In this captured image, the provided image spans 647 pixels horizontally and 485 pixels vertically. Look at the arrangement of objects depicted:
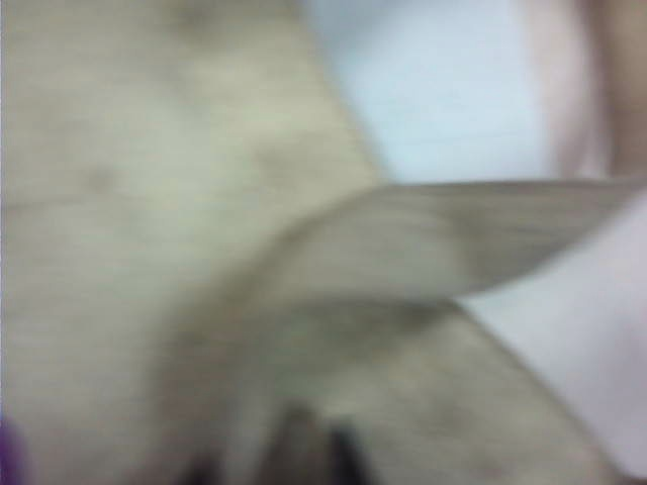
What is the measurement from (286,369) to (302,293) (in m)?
0.018

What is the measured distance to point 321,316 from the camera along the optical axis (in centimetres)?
10.9

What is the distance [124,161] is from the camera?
99 millimetres

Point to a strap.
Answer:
(455,243)

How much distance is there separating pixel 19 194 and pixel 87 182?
0.043 feet

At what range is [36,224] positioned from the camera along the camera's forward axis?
3.82 inches

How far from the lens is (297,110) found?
0.368 ft

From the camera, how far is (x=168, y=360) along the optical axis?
0.098 metres

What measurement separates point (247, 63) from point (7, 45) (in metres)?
0.049

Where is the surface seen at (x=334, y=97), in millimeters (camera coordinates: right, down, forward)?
(1, -37, 115)

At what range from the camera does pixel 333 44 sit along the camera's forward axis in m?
0.115

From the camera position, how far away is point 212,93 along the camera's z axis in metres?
0.107

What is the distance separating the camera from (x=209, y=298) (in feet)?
0.322

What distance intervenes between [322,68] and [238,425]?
0.282 ft

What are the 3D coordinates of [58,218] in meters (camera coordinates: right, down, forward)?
(-0.058, -0.005, 0.098)
